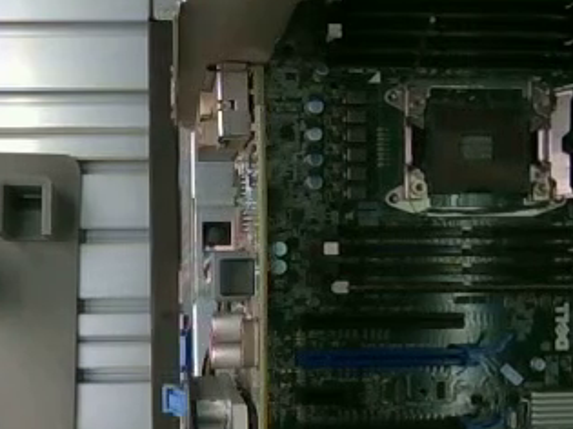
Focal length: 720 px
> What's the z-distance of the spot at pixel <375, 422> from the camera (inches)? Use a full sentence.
The spot at pixel <375, 422> is at a depth of 15.6 in.
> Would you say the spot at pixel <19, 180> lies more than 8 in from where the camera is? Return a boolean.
True
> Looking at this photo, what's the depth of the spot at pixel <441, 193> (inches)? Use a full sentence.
Seen from the camera, the spot at pixel <441, 193> lies at a depth of 16.3 in.
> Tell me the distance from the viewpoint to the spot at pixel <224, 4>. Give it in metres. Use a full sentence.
The spot at pixel <224, 4> lies at roughly 0.135 m from the camera.
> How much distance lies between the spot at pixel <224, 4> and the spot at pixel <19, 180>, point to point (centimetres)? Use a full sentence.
The spot at pixel <224, 4> and the spot at pixel <19, 180> sit about 25.4 cm from each other.
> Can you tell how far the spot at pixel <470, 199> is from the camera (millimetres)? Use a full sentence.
In camera coordinates, the spot at pixel <470, 199> has a depth of 418 mm.
